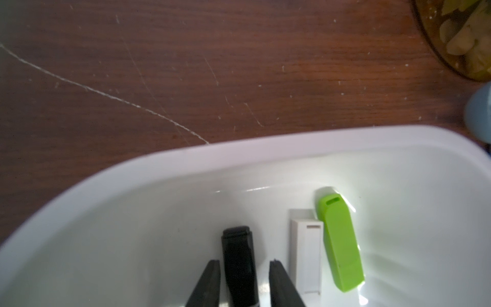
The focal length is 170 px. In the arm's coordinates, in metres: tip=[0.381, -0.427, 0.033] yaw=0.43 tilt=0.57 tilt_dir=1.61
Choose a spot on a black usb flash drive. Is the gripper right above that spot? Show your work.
Black usb flash drive: at (239, 255)
Where the gripper would land: (245, 261)
Offset right in the image ≈ -0.005 m
Offset up in the image ≈ 0.004 m
Image right, in the arm's axes = (cos(yaw), sin(yaw)) = (cos(0.43), sin(0.43)) = (0.909, 0.417)
Image up, in the arm's axes = (-sin(yaw), cos(yaw)) = (-0.417, 0.909)
Move = offset right × image right + offset up × image up = -0.005 × (0.909, 0.417) + 0.004 × (-0.417, 0.909) = (-0.006, 0.002) m
Target = tip + move = (0.381, -0.427) + (-0.006, 0.002) = (0.375, -0.425) m
Distance to move = √((-0.006)² + 0.002²) = 0.006 m
Lined up (within 0.02 m)? 0.006 < 0.02, so yes
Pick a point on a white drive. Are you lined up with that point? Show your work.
White drive: at (307, 255)
Where the gripper would land: (245, 261)
Offset right in the image ≈ 0.036 m
Offset up in the image ≈ 0.000 m
Image right, in the arm's axes = (cos(yaw), sin(yaw)) = (cos(0.43), sin(0.43)) = (0.909, 0.417)
Image up, in the arm's axes = (-sin(yaw), cos(yaw)) = (-0.417, 0.909)
Move = offset right × image right + offset up × image up = 0.036 × (0.909, 0.417) + 0.000 × (-0.417, 0.909) = (0.033, 0.015) m
Target = tip + move = (0.381, -0.427) + (0.033, 0.015) = (0.414, -0.412) m
Distance to move = √(0.033² + 0.015²) = 0.036 m
Lined up (within 0.02 m)? 0.036 ≥ 0.02, so no
